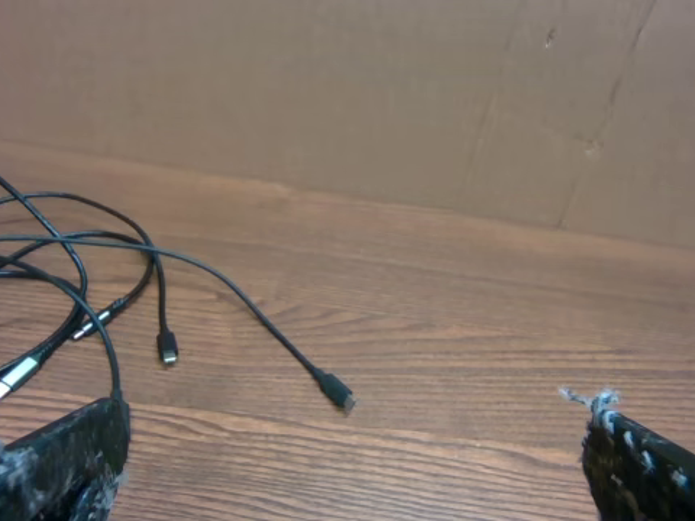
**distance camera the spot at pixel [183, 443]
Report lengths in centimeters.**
Around 27.4 centimeters.

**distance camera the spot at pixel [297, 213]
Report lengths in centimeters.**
Around 54.8 centimeters.

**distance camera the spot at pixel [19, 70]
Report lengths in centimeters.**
Around 56.4 centimeters.

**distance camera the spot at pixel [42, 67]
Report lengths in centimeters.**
Around 56.1 centimeters.

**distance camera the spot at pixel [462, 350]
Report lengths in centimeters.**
Around 38.0 centimeters.

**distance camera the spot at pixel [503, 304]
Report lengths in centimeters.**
Around 44.6 centimeters.

